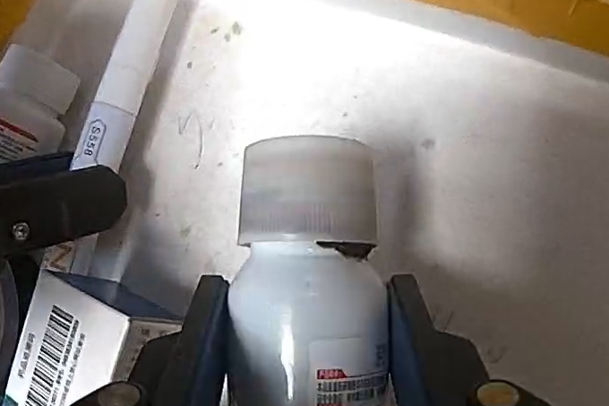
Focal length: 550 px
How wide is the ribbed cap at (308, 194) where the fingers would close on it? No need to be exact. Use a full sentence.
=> A gripper closing on the ribbed cap at (308, 194) needs an opening of about 1 in.
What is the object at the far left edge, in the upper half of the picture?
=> It is a white bottle with a white cap, partly cut off by the edge.
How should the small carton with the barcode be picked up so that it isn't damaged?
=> Grip its sides gently, without crushing
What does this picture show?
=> A white bottle with a pale ribbed cap sits between two dark gripper fingers over a marked, whitish surface, with other packaged items at the left.
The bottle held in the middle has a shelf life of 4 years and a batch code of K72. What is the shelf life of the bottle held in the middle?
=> Its shelf life is 4 years.
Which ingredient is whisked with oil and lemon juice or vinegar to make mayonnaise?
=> Egg yolk
